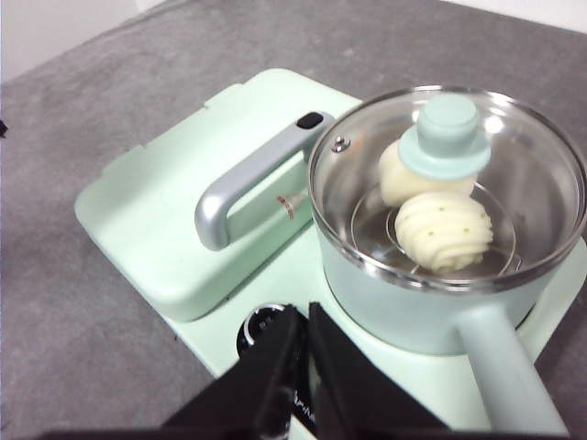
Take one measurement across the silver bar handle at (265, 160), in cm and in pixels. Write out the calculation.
True span ≈ 12.4 cm
Opposite edges: (200, 236), (306, 113)
Span in pixels = √((306 − 200)² + (236 − 113)²) = 162 px
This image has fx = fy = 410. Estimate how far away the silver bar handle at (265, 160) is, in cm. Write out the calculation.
Distance = focal length × true span ÷ span in pixels = 410 × 12.4 ÷ 162 = 31.4 cm
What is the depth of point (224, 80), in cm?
60.4
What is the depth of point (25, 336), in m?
0.371
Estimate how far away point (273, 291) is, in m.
0.307
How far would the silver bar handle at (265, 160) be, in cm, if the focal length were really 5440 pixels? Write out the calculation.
Distance = focal length × true span ÷ span in pixels = 5440 × 12.4 ÷ 162 = 416.4 cm
